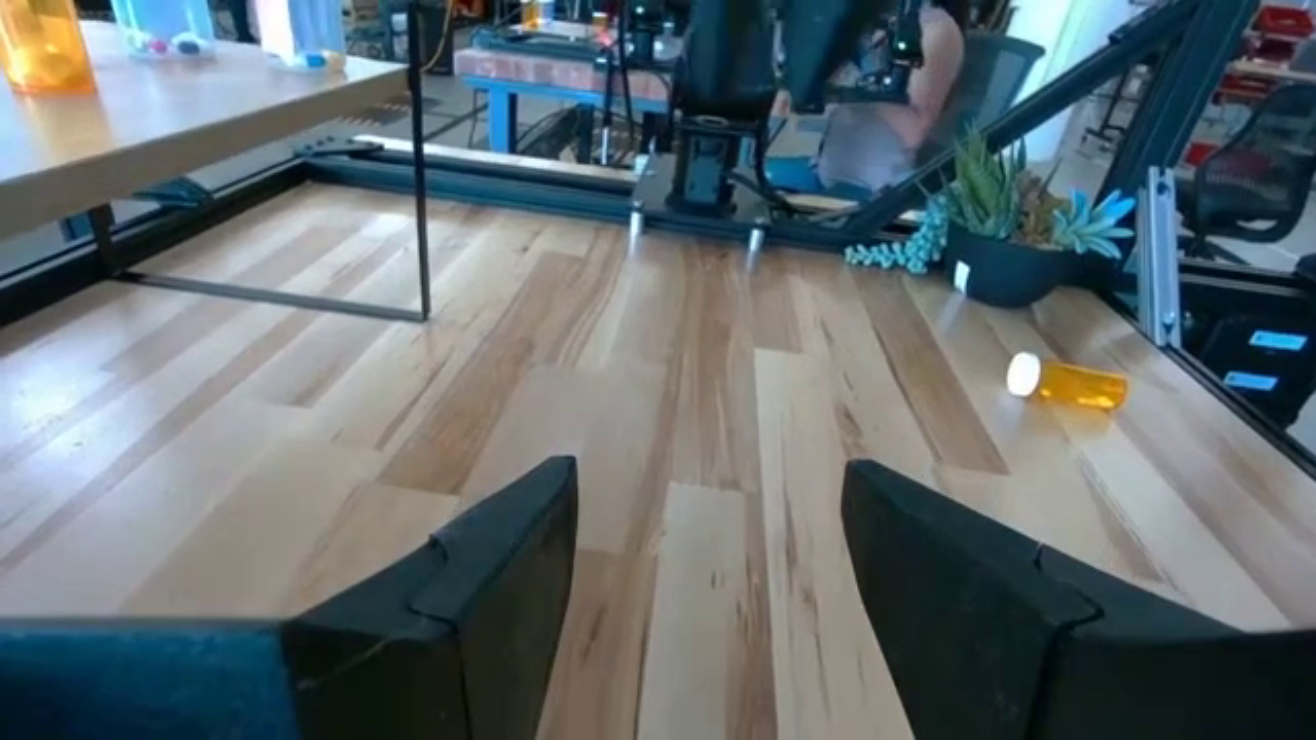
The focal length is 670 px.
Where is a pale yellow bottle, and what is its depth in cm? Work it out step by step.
Pixel: (1039, 379)
Endpoints: (1008, 371), (1128, 390)
Apparent size = √((1128 − 1008)² + (390 − 371)²) = 121 px
Actual size ≈ 7.2 cm
Depth = focal length × actual size / apparent size = 670 × 7.2 / 121 = 39.9 cm
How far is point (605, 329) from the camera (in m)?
0.43
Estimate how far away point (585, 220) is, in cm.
61.0
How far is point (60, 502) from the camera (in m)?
0.26
